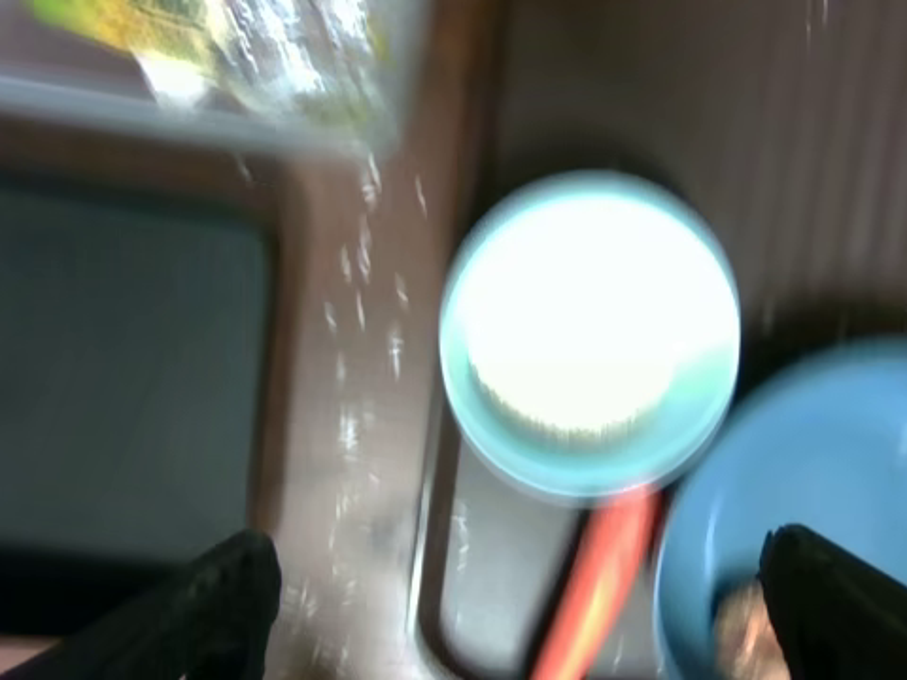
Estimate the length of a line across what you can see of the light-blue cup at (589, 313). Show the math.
True size ≈ 14.4 cm
Edge pixels: (589, 172), (589, 497)
Size in pixels = 497 - 172 = 325 px
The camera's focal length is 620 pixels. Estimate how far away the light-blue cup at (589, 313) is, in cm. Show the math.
Distance from the camera = focal length · true size / size in pixels = 620 · 14.4 / 325 = 27.5 cm
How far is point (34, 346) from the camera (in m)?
0.26
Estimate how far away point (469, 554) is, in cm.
29.6
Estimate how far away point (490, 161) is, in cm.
27.6
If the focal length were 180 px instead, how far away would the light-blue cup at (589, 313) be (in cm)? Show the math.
Distance from the camera = focal length · true size / size in pixels = 180 · 14.4 / 325 = 8.0 cm
